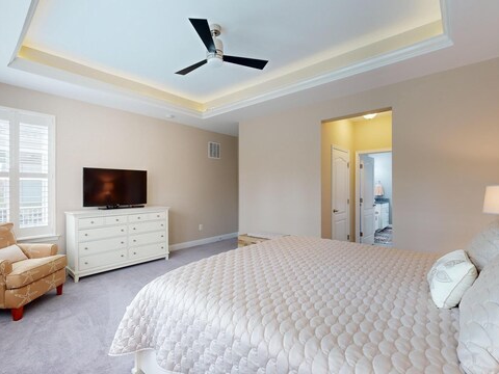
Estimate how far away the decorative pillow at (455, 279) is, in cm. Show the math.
Opposite edges: (467, 252), (433, 302)
Real size ≈ 29.7 cm
Size in pixels = √((467 - 433)² + (302 - 252)²) = 60 px
Focal length ≈ 260 px
Distance from the camera = focal length × real size / size in pixels = 260 × 29.7 / 60 = 128.7 cm
